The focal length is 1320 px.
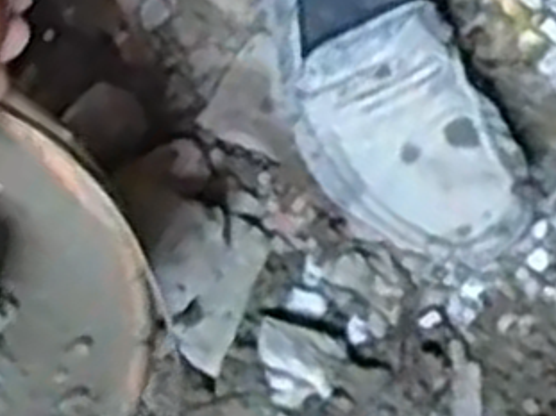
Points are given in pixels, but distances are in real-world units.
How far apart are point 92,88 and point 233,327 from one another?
16.8 cm

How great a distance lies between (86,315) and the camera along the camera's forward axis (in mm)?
610

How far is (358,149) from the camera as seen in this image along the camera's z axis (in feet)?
2.55

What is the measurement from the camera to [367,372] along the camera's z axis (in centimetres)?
76.2

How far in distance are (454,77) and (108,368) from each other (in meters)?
0.30

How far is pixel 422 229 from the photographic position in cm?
77.0

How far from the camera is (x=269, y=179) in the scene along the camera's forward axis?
0.80 meters

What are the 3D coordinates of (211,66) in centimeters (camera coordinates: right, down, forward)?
(-4.1, -8.7, 81.3)

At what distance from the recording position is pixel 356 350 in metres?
0.77

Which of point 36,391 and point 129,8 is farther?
point 129,8

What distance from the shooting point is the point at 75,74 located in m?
0.80

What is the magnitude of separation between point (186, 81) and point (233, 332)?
0.16m

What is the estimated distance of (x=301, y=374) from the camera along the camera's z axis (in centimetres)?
75.2

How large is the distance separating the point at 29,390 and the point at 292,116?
0.866ft

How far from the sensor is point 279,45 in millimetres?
809

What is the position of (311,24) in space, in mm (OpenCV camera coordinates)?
(19, -106, 768)

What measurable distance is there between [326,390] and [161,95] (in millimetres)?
203

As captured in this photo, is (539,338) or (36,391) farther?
(539,338)

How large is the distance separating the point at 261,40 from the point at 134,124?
96mm

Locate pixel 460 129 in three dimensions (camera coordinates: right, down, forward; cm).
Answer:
(10.3, -4.5, 77.6)
